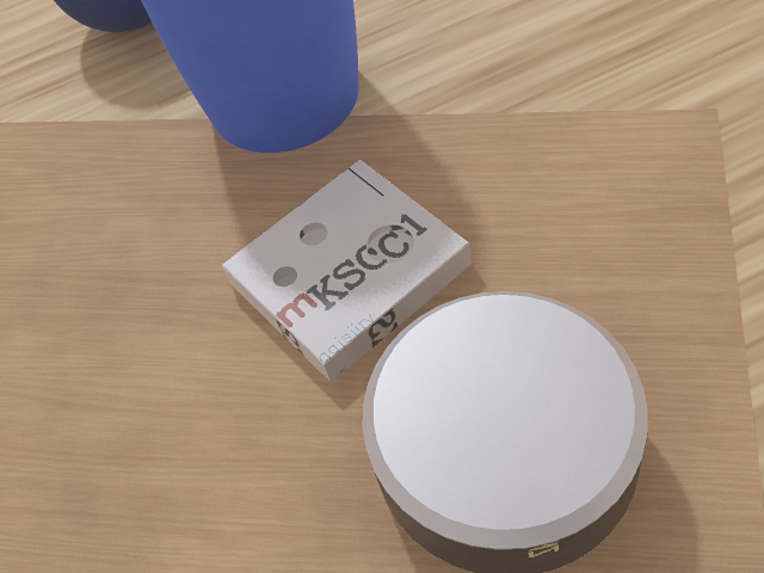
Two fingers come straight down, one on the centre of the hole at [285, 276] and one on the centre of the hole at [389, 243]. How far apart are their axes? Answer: 4.1 centimeters
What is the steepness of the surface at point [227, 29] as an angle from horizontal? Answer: 87 degrees
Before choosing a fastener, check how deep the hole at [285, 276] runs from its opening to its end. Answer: 0.6 centimeters
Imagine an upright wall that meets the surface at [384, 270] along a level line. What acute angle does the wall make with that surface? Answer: 90 degrees
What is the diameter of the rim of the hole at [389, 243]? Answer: 1.8 centimeters
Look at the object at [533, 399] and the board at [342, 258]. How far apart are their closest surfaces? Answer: 1.9 centimeters
